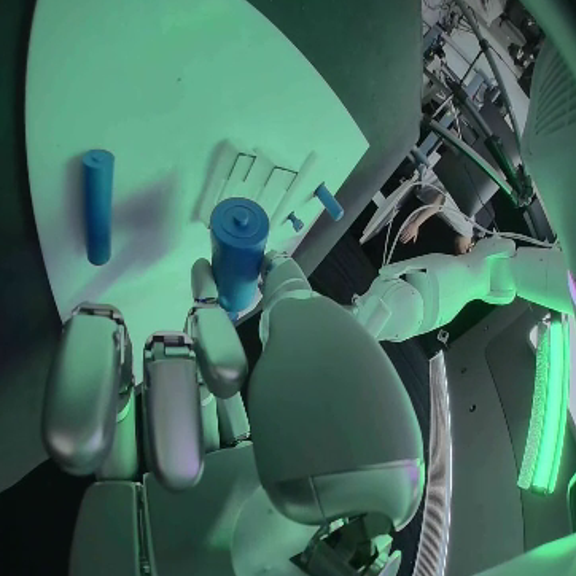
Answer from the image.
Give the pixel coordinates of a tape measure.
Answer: I can't spot any tape measure.
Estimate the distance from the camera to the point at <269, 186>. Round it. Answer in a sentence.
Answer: In this image, the depth of the point at <269, 186> is roughly 7 inches.
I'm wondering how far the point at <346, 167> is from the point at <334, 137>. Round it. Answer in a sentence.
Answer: The direct distance between the point at <334, 137> and the point at <346, 167> works out to 4 inches.
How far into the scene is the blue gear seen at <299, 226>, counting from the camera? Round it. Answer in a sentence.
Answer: I can't tell, because I don't see any blue gear.
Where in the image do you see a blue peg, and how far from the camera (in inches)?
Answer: <96, 204>, 3 inches
